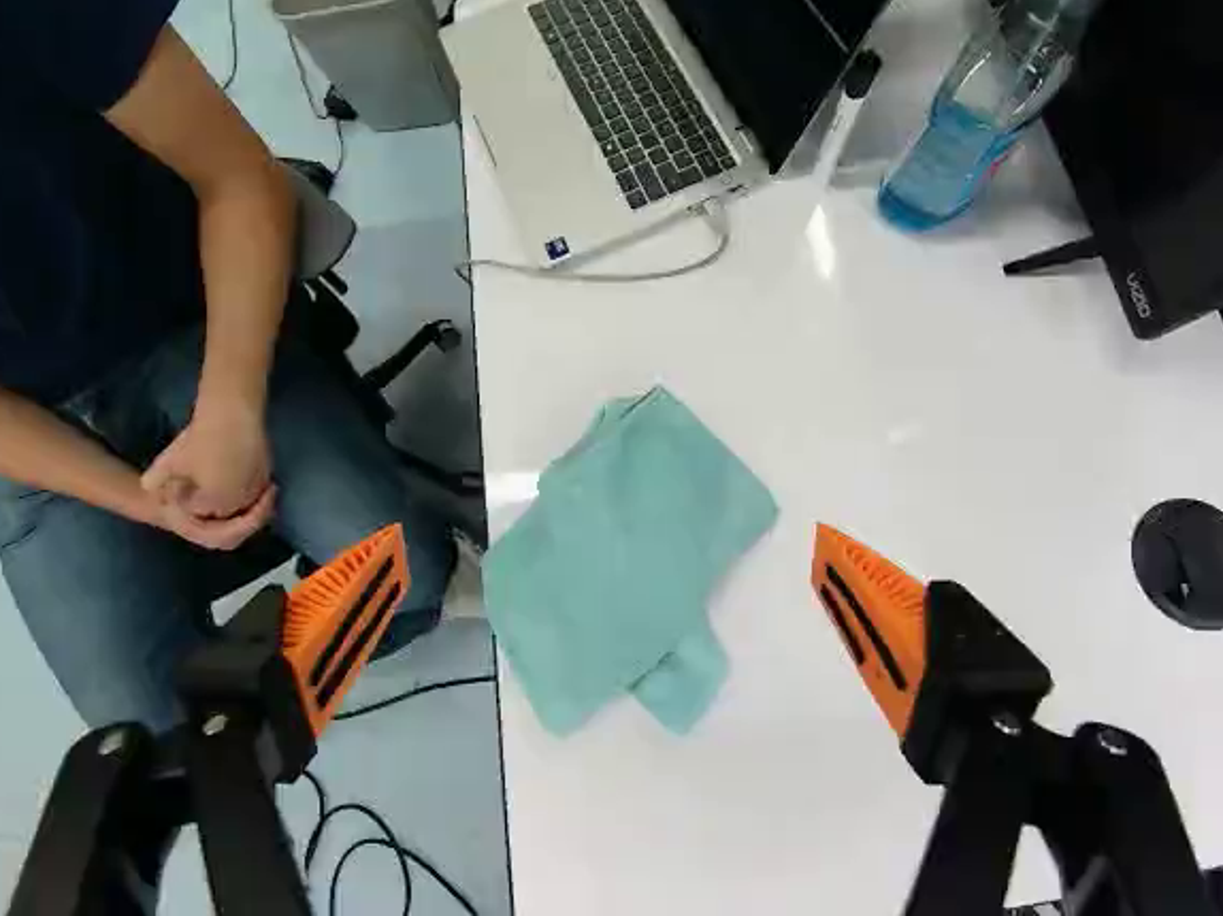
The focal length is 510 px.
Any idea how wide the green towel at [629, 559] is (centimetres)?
Approximately 16.2cm.
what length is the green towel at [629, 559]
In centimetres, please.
23.0cm end to end.
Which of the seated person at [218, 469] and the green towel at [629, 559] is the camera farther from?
The seated person, it's more distant.
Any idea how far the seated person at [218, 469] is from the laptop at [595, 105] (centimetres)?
48.4cm
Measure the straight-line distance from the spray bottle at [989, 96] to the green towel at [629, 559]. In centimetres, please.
It comes to 38.5cm.
